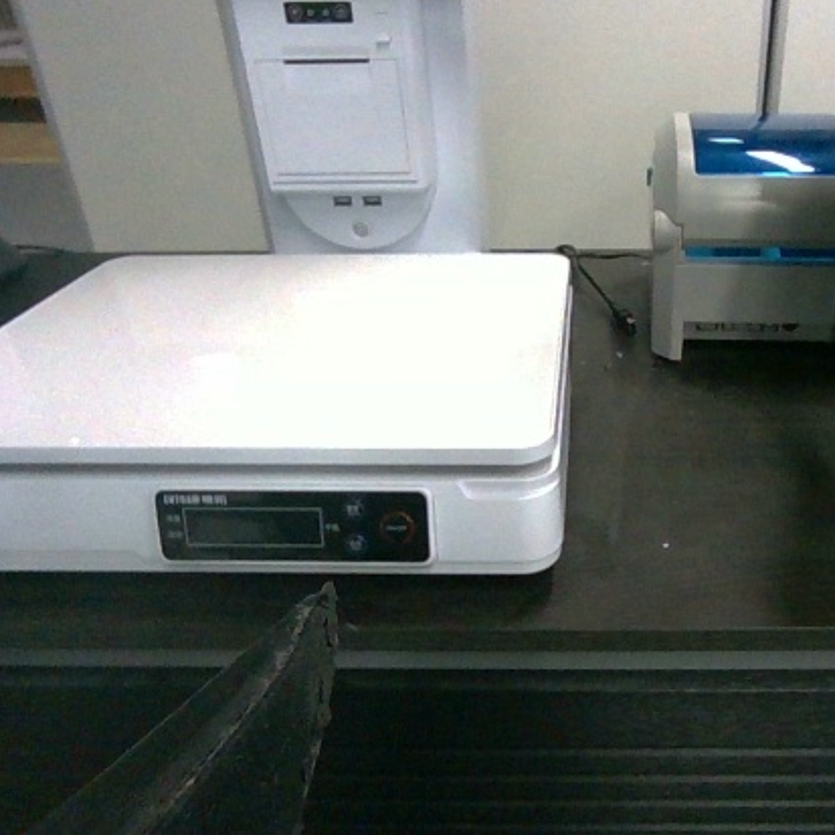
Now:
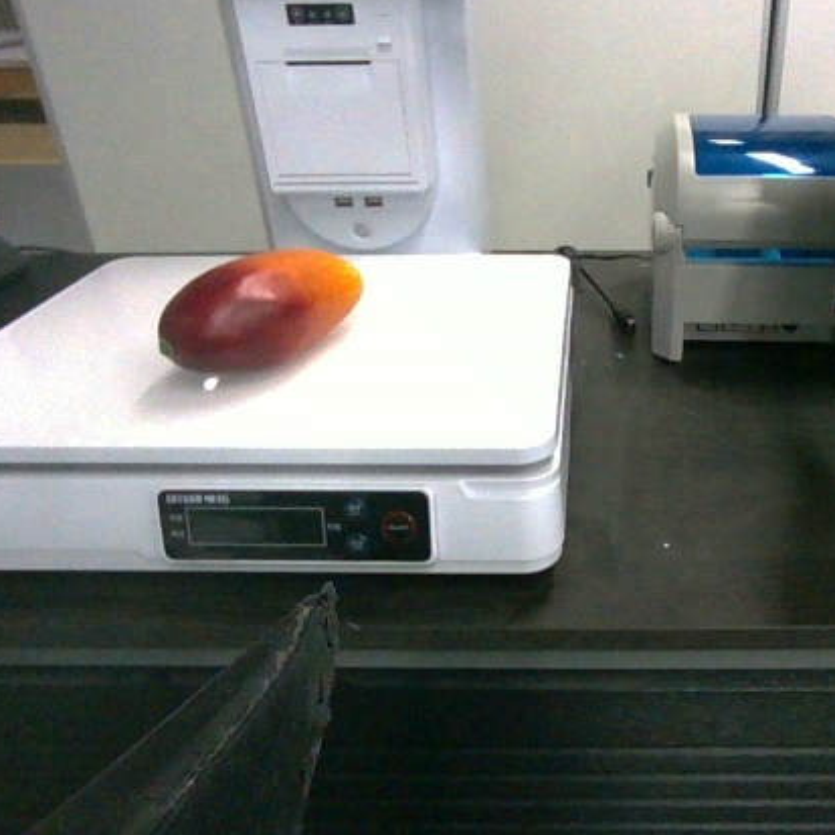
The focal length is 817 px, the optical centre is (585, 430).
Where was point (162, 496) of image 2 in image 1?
[160, 497]
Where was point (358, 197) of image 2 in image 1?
[357, 196]
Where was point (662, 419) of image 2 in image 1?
[661, 419]
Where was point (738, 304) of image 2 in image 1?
[738, 303]
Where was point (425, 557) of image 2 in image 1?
[423, 557]
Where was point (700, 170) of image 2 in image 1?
[700, 169]
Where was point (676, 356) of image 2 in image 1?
[675, 356]
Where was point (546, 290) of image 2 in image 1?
[545, 288]
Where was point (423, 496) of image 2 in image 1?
[421, 496]
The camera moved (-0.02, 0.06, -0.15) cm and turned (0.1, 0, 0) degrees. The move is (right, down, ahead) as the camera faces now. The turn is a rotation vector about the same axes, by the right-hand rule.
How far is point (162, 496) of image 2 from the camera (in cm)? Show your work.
Same point in image 1: (160, 497)
Lens distortion: small
Without the rotation = (160, 497) rotated by (-0.1, 0, 0) degrees = (160, 498)
Shift in x = 160 - 162 = -2 px, too small to triangulate
Depth by eye ≈ 38.5 cm
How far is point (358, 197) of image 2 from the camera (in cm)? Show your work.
Same point in image 1: (357, 196)
Lens distortion: small
Without the rotation = (357, 196) rotated by (-0.1, 0, 0) degrees = (357, 198)
Shift in x = 357 - 358 = -1 px, too small to triangulate
Depth by eye ≈ 66.3 cm
